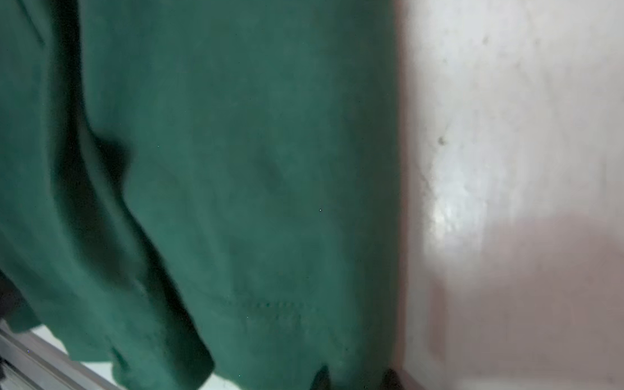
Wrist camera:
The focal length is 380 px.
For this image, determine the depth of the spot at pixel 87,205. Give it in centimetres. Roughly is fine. Its depth is about 12 centimeters.
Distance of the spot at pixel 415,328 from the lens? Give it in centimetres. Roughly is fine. Around 9 centimeters.
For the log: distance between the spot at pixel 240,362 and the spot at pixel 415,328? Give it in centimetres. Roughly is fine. Somewhere around 5 centimeters.
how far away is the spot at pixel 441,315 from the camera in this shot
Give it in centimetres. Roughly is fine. Somewhere near 8 centimeters.
